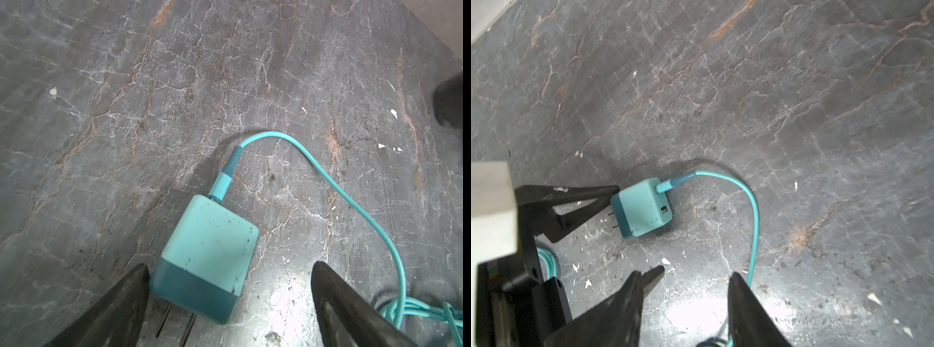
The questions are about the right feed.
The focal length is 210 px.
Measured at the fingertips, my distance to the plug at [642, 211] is 9.4 centimetres.
